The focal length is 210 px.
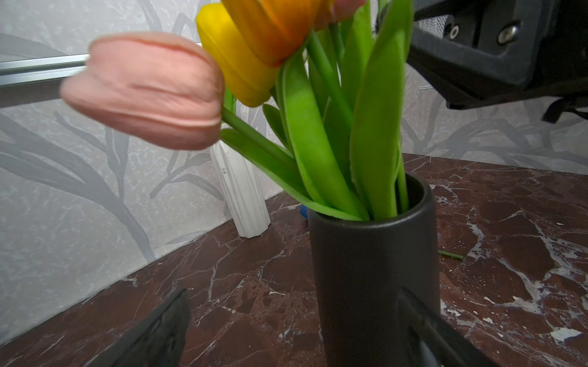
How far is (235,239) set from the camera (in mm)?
485

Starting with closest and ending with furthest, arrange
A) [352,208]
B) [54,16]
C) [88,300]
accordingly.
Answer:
[352,208]
[54,16]
[88,300]

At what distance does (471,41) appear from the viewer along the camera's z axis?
0.124 metres

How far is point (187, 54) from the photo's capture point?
68 millimetres

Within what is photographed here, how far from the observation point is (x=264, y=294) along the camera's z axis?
33.6 cm

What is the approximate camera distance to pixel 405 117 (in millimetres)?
716

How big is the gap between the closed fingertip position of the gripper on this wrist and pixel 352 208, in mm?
50

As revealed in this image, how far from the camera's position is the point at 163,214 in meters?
0.513

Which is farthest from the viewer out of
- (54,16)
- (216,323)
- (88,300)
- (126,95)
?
(88,300)

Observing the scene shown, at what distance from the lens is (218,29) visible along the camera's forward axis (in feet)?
0.268

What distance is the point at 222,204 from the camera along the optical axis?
0.596 meters

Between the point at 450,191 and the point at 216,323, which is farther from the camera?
the point at 450,191

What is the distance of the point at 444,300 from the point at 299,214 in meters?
0.318

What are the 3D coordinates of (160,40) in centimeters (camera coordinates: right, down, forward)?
(-4.2, -4.2, 6.5)

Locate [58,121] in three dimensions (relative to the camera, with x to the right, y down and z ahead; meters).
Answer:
(-0.437, -0.106, 0.382)

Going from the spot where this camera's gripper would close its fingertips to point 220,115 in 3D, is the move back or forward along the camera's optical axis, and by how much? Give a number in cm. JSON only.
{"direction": "back", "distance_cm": 1.7}

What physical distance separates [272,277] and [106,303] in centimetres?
33.1

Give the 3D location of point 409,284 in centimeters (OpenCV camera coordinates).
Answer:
(5.8, 4.7, 10.2)

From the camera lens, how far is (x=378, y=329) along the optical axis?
0.362ft

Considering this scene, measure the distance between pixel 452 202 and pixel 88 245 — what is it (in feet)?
2.552

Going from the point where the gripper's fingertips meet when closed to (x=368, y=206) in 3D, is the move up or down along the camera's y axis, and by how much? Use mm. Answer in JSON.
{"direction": "up", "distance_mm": 40}

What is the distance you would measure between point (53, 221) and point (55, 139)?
152 millimetres

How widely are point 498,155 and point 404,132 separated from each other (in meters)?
0.259

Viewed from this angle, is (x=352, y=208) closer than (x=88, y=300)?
Yes

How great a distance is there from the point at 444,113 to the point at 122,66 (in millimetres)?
773

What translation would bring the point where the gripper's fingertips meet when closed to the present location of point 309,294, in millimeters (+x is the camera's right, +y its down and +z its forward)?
(26, 112, 225)
